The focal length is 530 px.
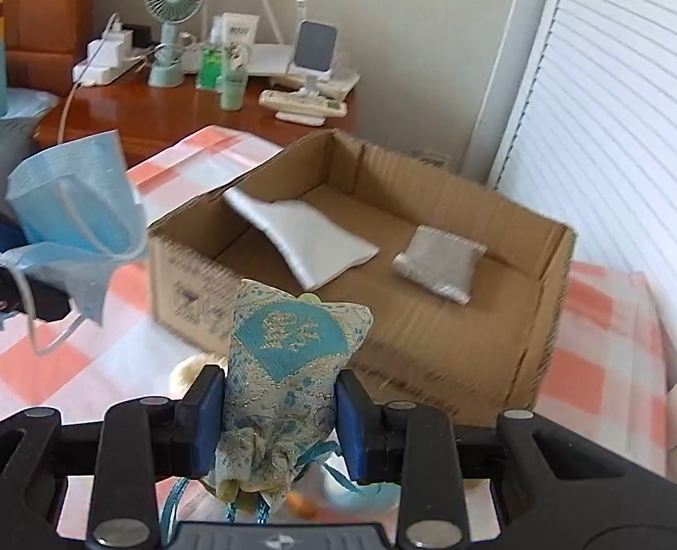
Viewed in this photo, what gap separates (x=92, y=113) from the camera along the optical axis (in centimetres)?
69.9

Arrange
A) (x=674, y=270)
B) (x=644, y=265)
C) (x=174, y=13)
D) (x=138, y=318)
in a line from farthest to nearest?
1. (x=174, y=13)
2. (x=644, y=265)
3. (x=674, y=270)
4. (x=138, y=318)

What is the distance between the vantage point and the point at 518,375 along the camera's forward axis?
13.70 inches

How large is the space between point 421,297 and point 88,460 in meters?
0.340

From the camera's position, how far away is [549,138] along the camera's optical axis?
836mm

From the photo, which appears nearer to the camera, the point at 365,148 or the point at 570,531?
the point at 570,531

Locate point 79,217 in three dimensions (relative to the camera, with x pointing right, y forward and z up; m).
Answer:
(-0.106, 0.200, 0.023)

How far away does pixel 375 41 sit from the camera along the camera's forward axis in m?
0.961

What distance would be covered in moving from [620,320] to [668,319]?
8.2 centimetres

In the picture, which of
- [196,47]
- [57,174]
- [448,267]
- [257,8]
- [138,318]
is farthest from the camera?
[257,8]

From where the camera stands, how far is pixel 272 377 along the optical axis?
0.133m

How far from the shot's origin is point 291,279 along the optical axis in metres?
0.400

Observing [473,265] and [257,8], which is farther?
[257,8]

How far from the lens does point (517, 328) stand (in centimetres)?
40.3

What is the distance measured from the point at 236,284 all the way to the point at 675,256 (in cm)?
46.1

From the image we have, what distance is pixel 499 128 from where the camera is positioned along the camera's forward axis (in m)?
1.038

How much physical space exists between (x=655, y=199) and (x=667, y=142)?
0.068 meters

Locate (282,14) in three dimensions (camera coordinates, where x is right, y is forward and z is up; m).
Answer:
(-0.099, 0.928, 0.500)

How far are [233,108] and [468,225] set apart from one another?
0.462 metres

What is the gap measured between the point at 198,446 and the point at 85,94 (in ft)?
2.678

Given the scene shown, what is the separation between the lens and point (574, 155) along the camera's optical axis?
0.745 metres

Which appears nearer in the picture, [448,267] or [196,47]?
[448,267]

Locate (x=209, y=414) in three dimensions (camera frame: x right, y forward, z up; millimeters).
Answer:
(-28, 114, -31)
